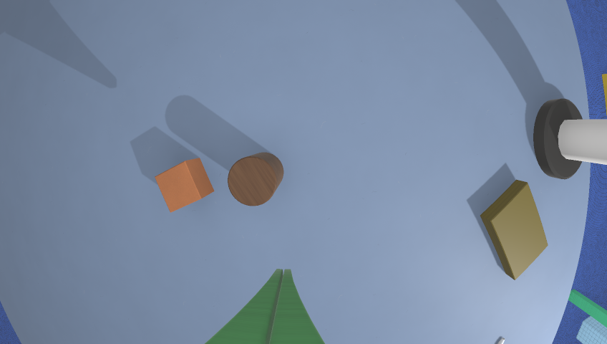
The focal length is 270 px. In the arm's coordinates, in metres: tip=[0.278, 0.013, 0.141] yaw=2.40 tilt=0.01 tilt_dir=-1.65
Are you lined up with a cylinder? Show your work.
Cylinder: pixel (255, 178)
Where the gripper would land: (295, 209)
Gap right in the picture ≈ -0.023 m
Gap up in the picture ≈ 0.034 m
Picture right, in the arm's axes = (cos(yaw), sin(yaw)) = (cos(2.40), sin(2.40)) = (-0.737, 0.675)
Picture up, in the arm's axes = (-sin(yaw), cos(yaw)) = (-0.675, -0.737)
Move = gap right × picture right + gap up × picture up = -0.023 × (-0.737, 0.675) + 0.034 × (-0.675, -0.737) = (-0.006, -0.041) m
Goal = tip + move = (0.278, 0.013) + (-0.006, -0.041) = (0.272, -0.028) m
Distance to move = √((-0.006)² + (-0.041)²) = 0.041 m
Lined up (within 0.02 m)? 0.041 ≥ 0.02, so no
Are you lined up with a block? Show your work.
Block: pixel (184, 184)
Where the gripper would land: (295, 209)
Gap right in the picture ≈ -0.085 m
Gap up in the picture ≈ 0.026 m
Picture right, in the arm's axes = (cos(yaw), sin(yaw)) = (cos(2.40), sin(2.40)) = (-0.737, 0.675)
Picture up, in the arm's axes = (-sin(yaw), cos(yaw)) = (-0.675, -0.737)
Move = gap right × picture right + gap up × picture up = -0.085 × (-0.737, 0.675) + 0.026 × (-0.675, -0.737) = (0.045, -0.077) m
Goal = tip + move = (0.278, 0.013) + (0.045, -0.077) = (0.323, -0.064) m
Distance to move = √(0.045² + (-0.077)²) = 0.089 m
Lined up (within 0.02 m)? 0.089 ≥ 0.02, so no
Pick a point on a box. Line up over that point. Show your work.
Box: pixel (515, 228)
Where the gripper would land: (295, 209)
Gap right in the picture ≈ 0.218 m
Gap up in the picture ≈ -0.022 m
Picture right, in the arm's axes = (cos(yaw), sin(yaw)) = (cos(2.40), sin(2.40)) = (-0.737, 0.675)
Picture up, in the arm's axes = (-sin(yaw), cos(yaw)) = (-0.675, -0.737)
Move = gap right × picture right + gap up × picture up = 0.218 × (-0.737, 0.675) + (-0.022) × (-0.675, -0.737) = (-0.146, 0.163) m
Goal = tip + move = (0.278, 0.013) + (-0.146, 0.163) = (0.132, 0.176) m
Distance to move = √((-0.146)² + 0.163²) = 0.219 m
Lined up before moving (within 0.02 m)? 0.219 ≥ 0.02, so no
